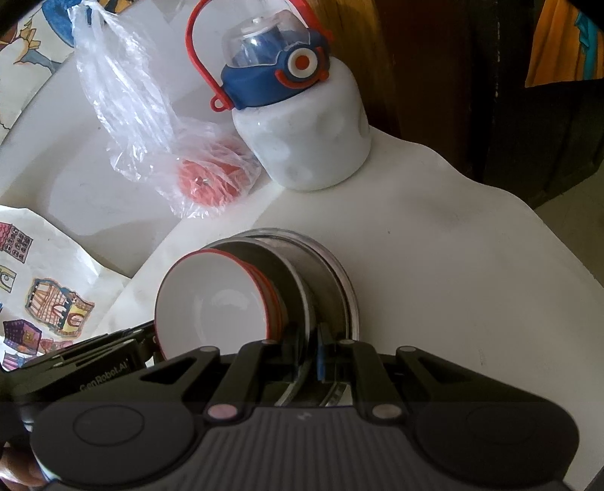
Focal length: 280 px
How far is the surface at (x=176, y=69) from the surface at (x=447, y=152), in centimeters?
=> 40.6 centimeters
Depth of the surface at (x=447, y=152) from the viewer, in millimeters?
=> 392 millimeters
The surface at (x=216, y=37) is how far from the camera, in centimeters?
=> 20.6 centimeters
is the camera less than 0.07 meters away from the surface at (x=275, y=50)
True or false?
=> False
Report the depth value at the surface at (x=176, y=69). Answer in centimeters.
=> 20.9 centimeters
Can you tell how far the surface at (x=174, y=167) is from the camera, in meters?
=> 0.207 meters
